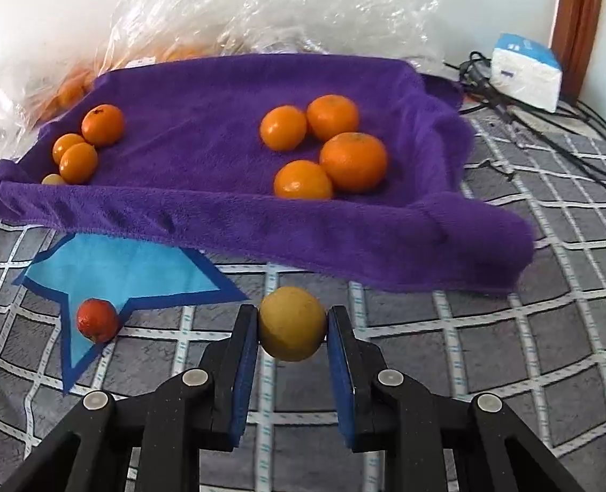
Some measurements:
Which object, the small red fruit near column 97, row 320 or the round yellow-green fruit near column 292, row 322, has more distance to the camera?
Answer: The small red fruit
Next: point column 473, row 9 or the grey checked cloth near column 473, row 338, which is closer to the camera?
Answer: The grey checked cloth near column 473, row 338
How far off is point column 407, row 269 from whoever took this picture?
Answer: About 6.1 inches
